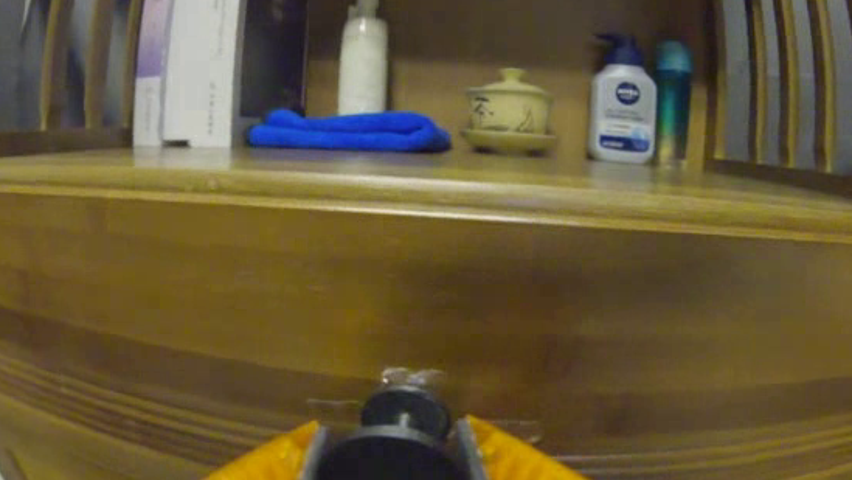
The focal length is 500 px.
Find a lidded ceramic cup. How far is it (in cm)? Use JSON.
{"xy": [509, 111], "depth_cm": 39.3}
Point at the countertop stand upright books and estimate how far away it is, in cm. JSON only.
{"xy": [221, 13], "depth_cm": 32.8}
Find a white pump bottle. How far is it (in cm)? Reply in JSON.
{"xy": [365, 47], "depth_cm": 42.6}
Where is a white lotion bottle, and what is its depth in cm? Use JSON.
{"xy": [623, 101], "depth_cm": 41.4}
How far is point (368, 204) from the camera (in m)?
0.14
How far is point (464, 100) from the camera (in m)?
0.47
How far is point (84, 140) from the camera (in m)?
0.32
